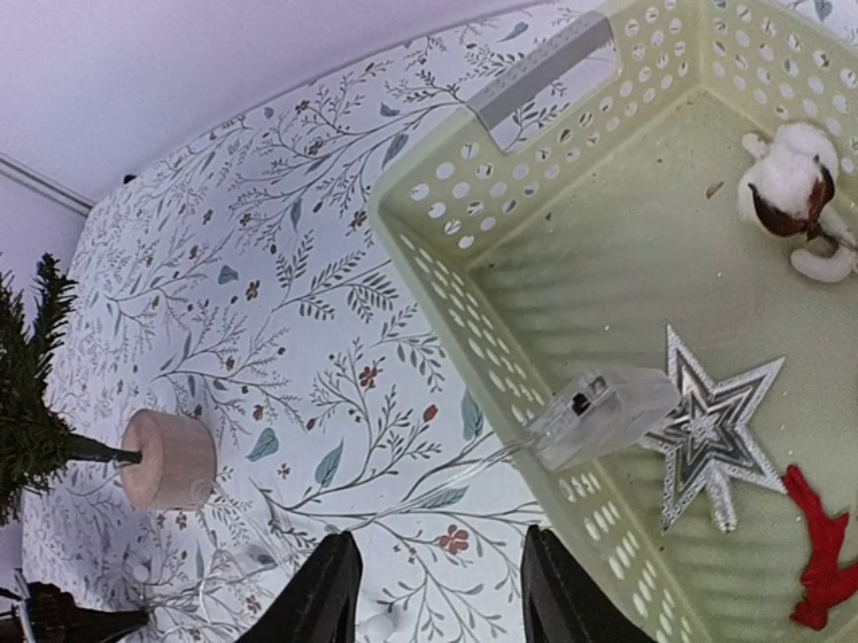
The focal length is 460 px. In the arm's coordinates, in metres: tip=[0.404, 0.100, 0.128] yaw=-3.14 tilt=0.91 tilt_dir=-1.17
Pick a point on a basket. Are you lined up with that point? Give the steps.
Basket: at (550, 257)
Where the gripper would land, going straight down: (553, 514)
Offset right in the image ≈ 0.011 m
Offset up in the image ≈ 0.130 m
Image right, in the arm's axes = (cos(yaw), sin(yaw)) = (cos(-3.14), sin(-3.14)) = (-1.000, -0.002)
Image up, in the arm's axes = (-sin(yaw), cos(yaw)) = (0.002, -1.000)
Move = offset right * image right + offset up * image up = 0.011 * (-1.000, -0.002) + 0.130 * (0.002, -1.000) = (-0.011, -0.130) m
New position = tip + move = (0.404, 0.100) + (-0.011, -0.130) = (0.393, -0.030) m
Distance to move = sqrt((-0.011)^2 + (-0.130)^2) = 0.130 m
Lined up (within 0.02 m)? 0.130 >= 0.02, so no
